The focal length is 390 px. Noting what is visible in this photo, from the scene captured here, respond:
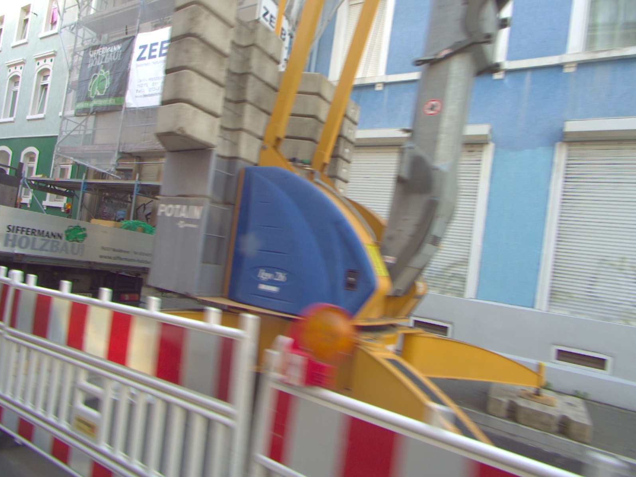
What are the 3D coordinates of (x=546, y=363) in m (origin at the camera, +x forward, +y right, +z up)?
(6.21, 3.50, -1.84)

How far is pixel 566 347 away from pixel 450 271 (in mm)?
1990

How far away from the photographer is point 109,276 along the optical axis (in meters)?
6.31

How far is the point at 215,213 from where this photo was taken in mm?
4066

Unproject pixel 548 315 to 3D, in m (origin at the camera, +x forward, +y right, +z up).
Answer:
(6.32, 3.59, -1.16)

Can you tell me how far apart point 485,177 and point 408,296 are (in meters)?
3.77

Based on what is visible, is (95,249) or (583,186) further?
(583,186)

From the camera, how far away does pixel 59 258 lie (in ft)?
16.3

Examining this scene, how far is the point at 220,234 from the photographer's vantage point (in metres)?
4.05

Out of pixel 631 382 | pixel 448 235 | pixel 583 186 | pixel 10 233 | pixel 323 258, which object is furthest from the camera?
pixel 583 186

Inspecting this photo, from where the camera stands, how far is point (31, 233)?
15.3ft

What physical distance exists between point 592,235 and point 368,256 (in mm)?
4770

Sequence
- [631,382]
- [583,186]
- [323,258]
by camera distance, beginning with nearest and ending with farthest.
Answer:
1. [323,258]
2. [631,382]
3. [583,186]

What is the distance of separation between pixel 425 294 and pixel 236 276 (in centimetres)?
203

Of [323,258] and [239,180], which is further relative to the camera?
[239,180]

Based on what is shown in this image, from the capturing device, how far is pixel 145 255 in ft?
20.0

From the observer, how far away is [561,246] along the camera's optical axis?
638 centimetres

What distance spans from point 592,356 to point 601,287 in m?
0.99

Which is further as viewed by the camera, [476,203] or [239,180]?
[476,203]

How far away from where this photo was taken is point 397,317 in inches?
166

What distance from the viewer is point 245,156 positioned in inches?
161

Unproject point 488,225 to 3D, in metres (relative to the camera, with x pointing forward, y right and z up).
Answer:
(6.90, 2.90, 0.21)

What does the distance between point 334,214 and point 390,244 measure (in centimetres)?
63
